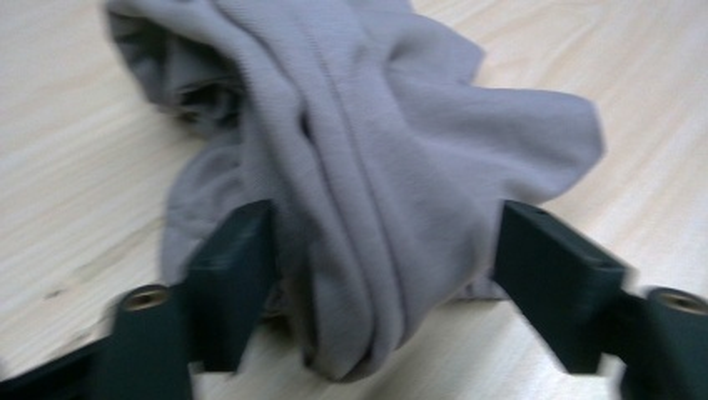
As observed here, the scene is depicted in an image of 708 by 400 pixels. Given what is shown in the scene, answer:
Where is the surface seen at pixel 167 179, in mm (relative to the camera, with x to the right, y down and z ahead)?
(-91, -10, 176)

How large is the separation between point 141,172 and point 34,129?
0.241 ft

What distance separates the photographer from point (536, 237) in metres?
0.080

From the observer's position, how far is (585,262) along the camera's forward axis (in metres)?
0.067

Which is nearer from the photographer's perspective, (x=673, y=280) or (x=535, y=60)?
(x=673, y=280)

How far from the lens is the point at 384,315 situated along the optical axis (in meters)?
0.084

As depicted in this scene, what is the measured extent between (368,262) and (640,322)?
5.1 centimetres

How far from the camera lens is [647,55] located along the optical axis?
0.230 meters

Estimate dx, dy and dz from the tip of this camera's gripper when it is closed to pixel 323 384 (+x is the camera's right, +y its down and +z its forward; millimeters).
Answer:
(-16, 70, 21)

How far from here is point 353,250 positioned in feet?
0.281

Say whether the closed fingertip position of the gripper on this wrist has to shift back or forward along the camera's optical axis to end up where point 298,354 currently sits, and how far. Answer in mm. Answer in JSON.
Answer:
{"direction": "forward", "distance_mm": 26}

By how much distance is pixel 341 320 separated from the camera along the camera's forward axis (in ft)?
0.275

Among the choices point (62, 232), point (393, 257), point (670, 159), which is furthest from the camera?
point (670, 159)

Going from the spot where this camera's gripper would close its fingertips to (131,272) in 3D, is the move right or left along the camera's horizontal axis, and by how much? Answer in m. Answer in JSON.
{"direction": "left", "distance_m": 0.098}

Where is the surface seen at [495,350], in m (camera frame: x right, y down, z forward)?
(0.053, 0.056, 0.135)

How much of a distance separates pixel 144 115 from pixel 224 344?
179 millimetres

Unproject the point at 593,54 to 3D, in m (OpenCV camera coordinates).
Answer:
(0.154, -0.094, 0.231)

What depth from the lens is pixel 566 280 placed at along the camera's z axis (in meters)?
0.072

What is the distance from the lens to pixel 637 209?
0.552ft

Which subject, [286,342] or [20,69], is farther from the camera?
[20,69]

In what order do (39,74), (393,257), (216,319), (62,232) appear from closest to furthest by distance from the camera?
(216,319) < (393,257) < (62,232) < (39,74)

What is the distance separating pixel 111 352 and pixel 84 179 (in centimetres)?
16.2

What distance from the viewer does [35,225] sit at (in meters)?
0.162

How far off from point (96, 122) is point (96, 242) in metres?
0.078

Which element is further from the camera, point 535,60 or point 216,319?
point 535,60

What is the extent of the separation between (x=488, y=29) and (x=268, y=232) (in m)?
0.230

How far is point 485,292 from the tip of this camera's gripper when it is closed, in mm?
72
